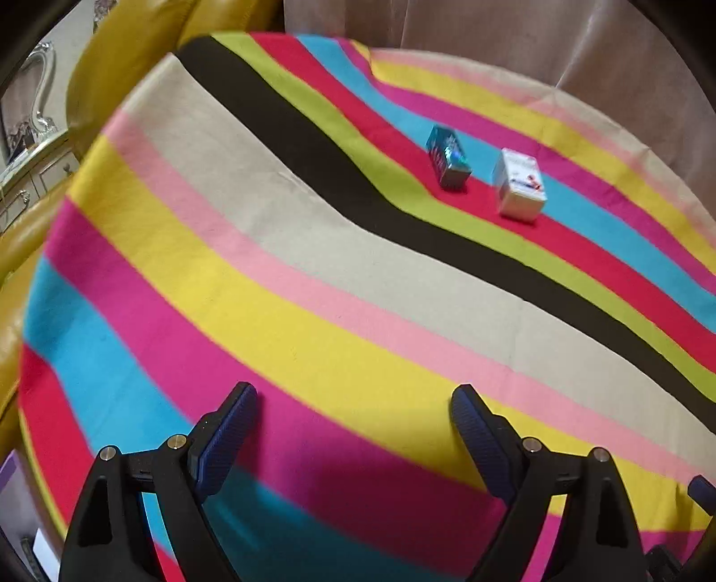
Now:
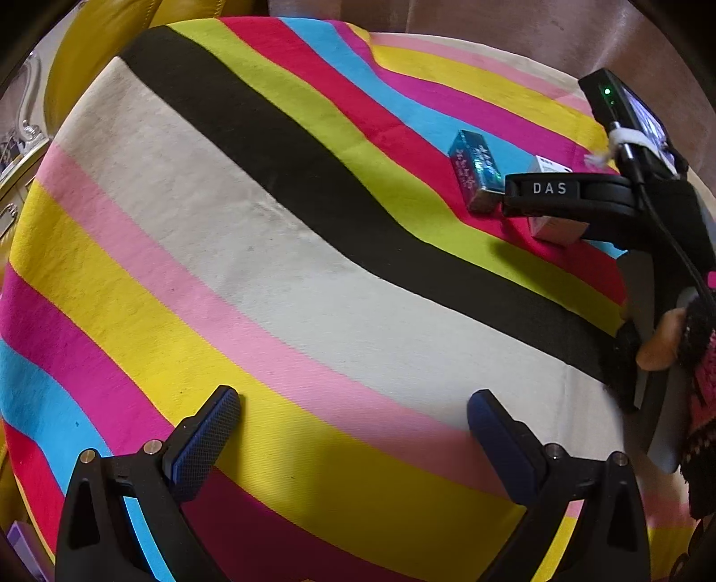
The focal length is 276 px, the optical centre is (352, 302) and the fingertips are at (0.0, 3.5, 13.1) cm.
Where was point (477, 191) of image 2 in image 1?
[444, 170]
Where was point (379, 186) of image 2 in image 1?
[369, 168]
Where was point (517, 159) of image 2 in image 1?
[490, 154]
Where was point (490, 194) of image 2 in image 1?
[456, 172]
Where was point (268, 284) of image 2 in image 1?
[286, 230]
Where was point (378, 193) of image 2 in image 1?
[369, 174]
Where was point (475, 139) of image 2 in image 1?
[446, 132]
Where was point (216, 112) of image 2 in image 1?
[250, 107]
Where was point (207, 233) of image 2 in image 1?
[240, 192]
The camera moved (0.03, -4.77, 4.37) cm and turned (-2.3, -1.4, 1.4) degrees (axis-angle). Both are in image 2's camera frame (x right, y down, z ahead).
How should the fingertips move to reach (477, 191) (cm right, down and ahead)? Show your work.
Same point in image 1: (444, 170)
Lens distortion: too large to triangulate
Depth by eye ≈ 17.7 cm
Right of the camera ≈ 9.2 cm
Down from the camera ≈ -8.2 cm
Offset = (right, down, depth) - fingertips = (9.2, -8.2, 17.7) - (0.0, 3.5, 13.1) = (9.2, -11.7, 4.6) cm
Is that point where the fingertips would close? no
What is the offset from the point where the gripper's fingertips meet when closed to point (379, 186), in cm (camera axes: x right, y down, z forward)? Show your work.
Same point in image 1: (369, 168)
Lens distortion: too large to triangulate
Depth by eye ≈ 17.3 cm
Right of the camera ≈ 1.8 cm
Down from the camera ≈ -7.8 cm
Offset = (right, down, depth) - fingertips = (1.8, -7.8, 17.3) - (0.0, 3.5, 13.1) = (1.8, -11.3, 4.2) cm
Is that point where the fingertips would close? no
